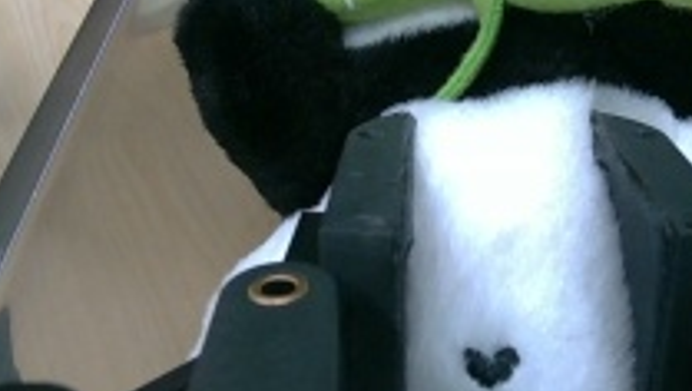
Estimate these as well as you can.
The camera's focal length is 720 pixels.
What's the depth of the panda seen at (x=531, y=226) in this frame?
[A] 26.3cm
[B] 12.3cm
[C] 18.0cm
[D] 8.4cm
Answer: [D] 8.4cm
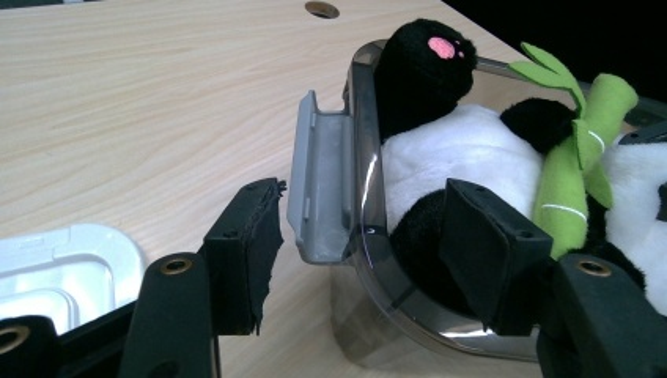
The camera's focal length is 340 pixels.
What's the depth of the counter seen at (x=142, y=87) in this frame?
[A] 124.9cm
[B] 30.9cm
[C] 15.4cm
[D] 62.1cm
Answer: [B] 30.9cm
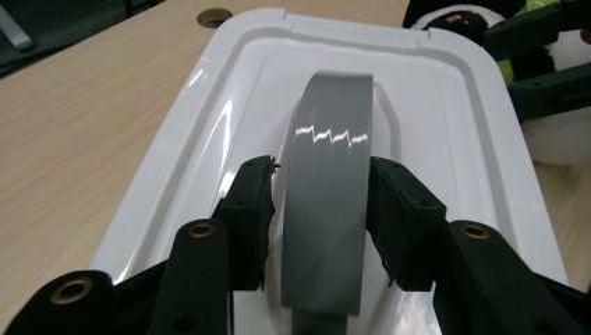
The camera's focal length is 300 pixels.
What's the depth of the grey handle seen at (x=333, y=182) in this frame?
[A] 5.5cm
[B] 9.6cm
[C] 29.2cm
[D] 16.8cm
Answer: [B] 9.6cm
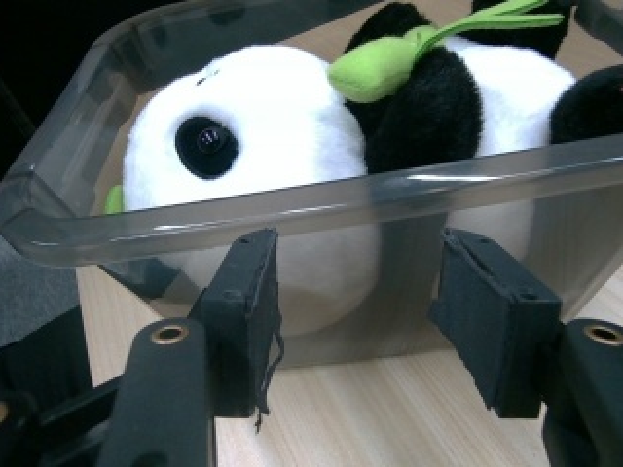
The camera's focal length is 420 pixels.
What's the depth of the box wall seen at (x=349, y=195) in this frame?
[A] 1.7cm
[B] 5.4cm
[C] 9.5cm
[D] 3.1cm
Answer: [C] 9.5cm
